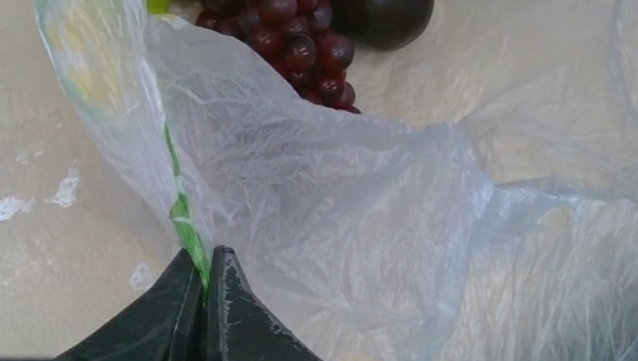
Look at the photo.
(1) Report the depth value at point (x=18, y=37).
Solution: Roughly 12.1in.
(2) Point (x=363, y=41) — depth?
Solution: Roughly 13.5in.
(3) Can you see whether point (x=320, y=18) or point (x=487, y=88) is farther from the camera?
Solution: Point (x=487, y=88).
(4) From this vantage point, how far off is point (x=32, y=274)?
Solution: Roughly 11.9in.
(5) In terms of depth, which comes first from the camera: point (x=94, y=350) or point (x=75, y=260)?
Solution: Point (x=94, y=350).
(6) Measure the straight-line distance from point (x=94, y=350) to point (x=75, y=260).
Solution: Roughly 10.3in.
(7) What's the 3D distance point (x=320, y=18) to point (x=363, y=41)?
Solution: Roughly 1.6in.
